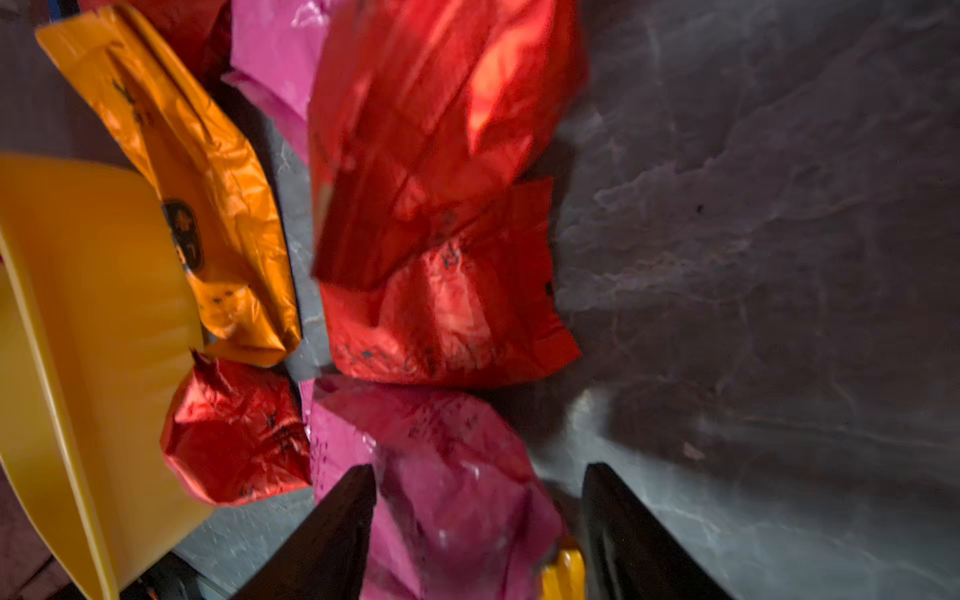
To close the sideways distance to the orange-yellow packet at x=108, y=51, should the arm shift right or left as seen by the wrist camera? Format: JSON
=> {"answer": "left"}
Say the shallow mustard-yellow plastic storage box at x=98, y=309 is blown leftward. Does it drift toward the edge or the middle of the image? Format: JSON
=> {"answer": "the edge"}
